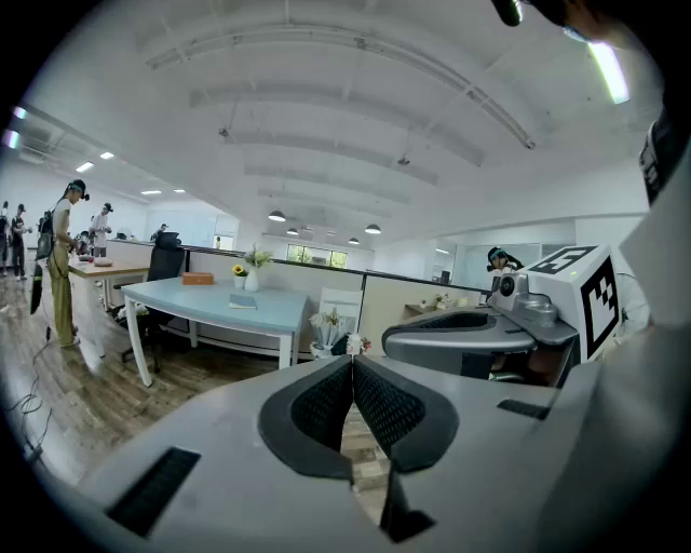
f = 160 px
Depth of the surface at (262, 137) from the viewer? approximately 2798 millimetres
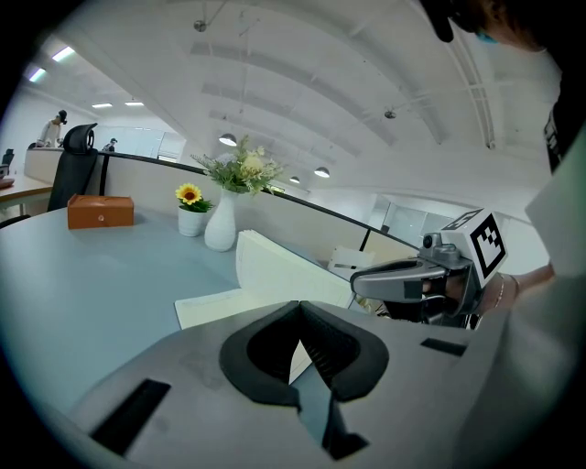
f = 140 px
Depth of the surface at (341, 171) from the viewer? approximately 4870 millimetres
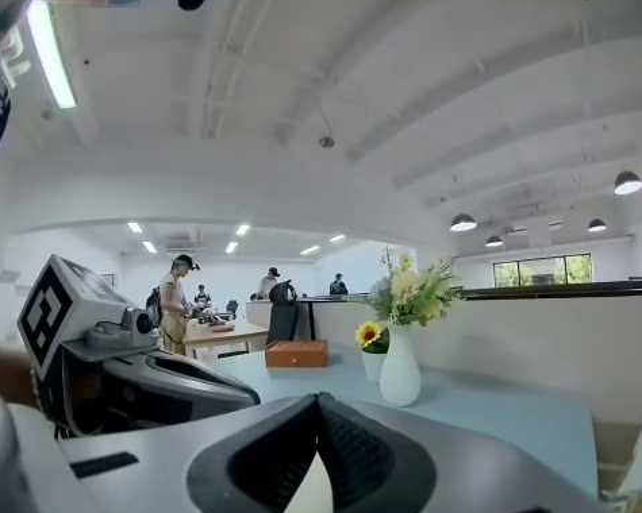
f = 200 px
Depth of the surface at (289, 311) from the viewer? approximately 1228 millimetres
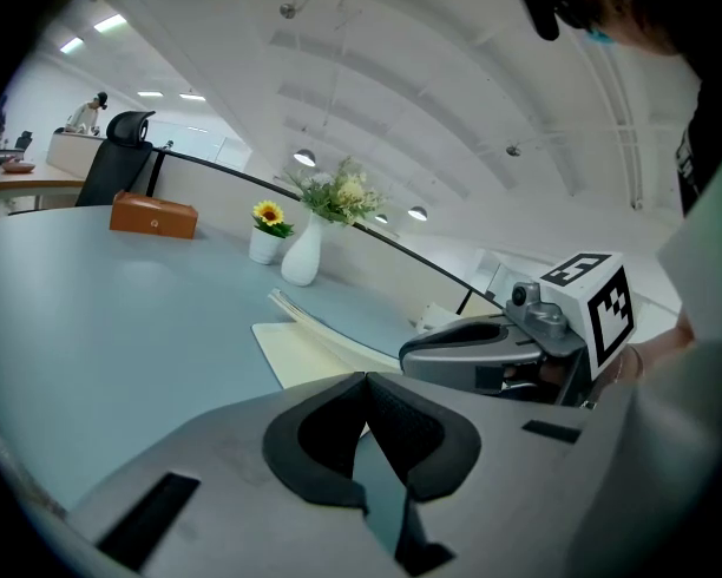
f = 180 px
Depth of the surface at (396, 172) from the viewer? approximately 4200 millimetres
